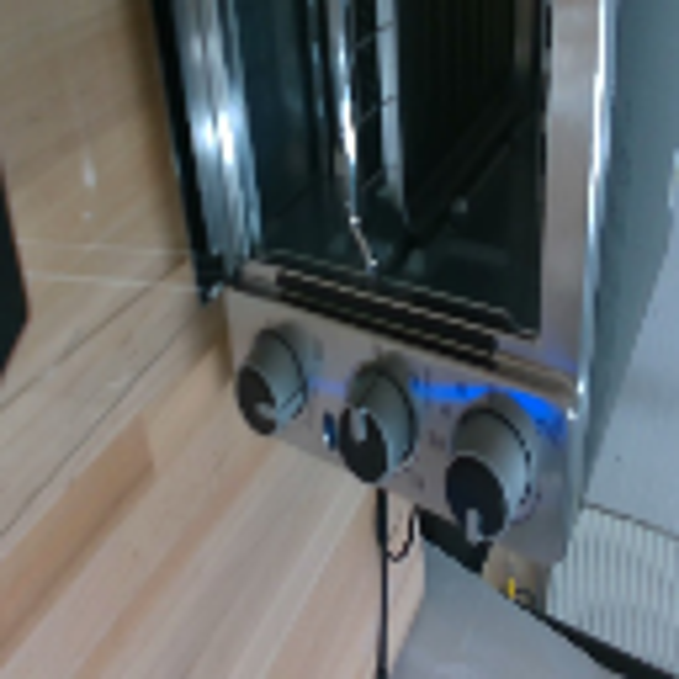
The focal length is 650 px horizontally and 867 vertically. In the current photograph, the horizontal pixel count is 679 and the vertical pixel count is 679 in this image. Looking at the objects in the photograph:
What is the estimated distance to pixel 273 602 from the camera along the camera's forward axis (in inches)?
19.57

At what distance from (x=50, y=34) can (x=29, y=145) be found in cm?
3.7

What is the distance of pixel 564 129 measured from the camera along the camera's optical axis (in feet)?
0.82

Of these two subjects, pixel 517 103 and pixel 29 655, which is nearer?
pixel 29 655

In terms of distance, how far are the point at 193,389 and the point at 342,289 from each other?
0.11m

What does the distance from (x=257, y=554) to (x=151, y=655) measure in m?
0.10

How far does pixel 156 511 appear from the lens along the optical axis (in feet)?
1.23

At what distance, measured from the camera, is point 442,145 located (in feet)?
1.30

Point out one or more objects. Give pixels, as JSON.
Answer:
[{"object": "tray", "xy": [400, 193]}]

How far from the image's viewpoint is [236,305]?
14.28 inches

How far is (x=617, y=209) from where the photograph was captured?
293 mm

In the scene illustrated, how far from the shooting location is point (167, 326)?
36.2 cm

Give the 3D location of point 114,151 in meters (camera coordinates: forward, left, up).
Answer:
(0.317, 0.109, 0.067)

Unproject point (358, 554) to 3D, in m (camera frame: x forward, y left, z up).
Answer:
(0.621, -0.017, -0.154)

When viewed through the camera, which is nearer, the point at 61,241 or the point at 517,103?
the point at 61,241

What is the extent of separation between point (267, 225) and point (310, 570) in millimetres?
254

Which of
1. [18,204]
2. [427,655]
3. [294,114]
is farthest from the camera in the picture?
[427,655]

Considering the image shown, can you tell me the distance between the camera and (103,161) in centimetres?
31.3
